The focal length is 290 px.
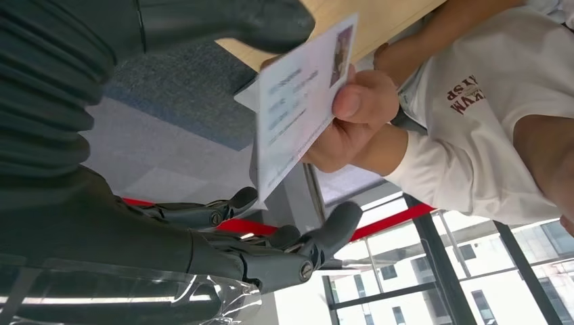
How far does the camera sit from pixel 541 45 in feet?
1.757

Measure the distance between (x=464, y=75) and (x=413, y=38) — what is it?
155mm

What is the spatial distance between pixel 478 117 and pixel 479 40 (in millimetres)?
171

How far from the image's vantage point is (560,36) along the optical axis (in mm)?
525

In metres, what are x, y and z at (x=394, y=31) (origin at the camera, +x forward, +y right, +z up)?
(0.551, 0.206, 0.257)

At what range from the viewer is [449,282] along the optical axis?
6.427 ft

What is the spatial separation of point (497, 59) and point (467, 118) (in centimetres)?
12.9

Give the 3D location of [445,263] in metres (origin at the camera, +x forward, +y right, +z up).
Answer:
(2.025, 1.119, -0.682)

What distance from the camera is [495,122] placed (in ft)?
1.874

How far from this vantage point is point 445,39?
564mm

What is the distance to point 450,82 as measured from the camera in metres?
0.657

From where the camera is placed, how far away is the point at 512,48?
56.8 cm

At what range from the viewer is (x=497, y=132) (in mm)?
561

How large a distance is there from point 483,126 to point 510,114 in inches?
1.86

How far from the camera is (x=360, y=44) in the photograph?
22.35 inches

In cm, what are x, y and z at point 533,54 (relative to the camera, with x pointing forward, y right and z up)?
(54.2, 46.6, 21.0)

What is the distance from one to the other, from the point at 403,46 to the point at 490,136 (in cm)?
24.8
